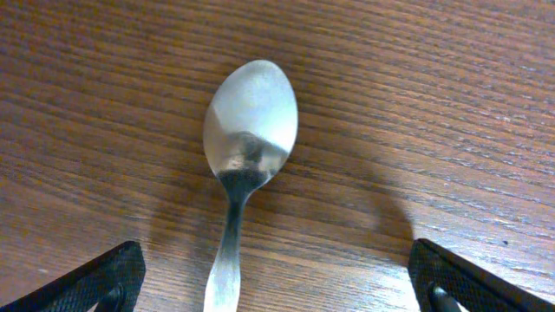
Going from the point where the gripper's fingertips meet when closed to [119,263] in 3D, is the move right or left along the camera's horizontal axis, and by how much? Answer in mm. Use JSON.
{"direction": "left", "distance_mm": 45}

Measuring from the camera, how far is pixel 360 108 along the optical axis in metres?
0.093

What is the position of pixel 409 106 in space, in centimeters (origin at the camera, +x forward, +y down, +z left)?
(9.2, -1.7, -4.3)

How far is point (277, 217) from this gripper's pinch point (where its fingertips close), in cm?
1.3

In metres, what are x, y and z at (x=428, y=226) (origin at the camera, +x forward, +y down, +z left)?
(0.097, 0.024, -0.052)

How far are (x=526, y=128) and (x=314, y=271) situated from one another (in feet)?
0.281

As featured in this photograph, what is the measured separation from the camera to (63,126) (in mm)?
98

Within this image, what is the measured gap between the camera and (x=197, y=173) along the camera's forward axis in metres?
0.098

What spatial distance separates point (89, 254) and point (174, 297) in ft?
0.117

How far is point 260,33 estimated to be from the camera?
92 millimetres

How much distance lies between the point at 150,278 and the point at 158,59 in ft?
0.260

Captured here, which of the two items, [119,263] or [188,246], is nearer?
[119,263]

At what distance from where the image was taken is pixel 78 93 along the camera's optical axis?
9.7 cm

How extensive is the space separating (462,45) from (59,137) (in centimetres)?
14.0

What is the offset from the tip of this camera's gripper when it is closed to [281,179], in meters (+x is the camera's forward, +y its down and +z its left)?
(0.002, -0.026, -0.002)

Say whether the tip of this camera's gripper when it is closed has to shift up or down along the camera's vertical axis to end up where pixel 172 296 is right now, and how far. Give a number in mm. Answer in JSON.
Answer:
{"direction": "down", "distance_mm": 19}

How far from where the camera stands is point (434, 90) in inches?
3.59

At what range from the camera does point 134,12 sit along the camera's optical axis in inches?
3.64

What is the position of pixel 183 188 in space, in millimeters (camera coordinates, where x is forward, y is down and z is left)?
(99, 11, 34)

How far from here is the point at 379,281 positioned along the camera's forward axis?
0.100m

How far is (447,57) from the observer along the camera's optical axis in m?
0.090

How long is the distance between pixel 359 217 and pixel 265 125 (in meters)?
0.046

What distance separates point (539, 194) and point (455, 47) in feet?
0.188
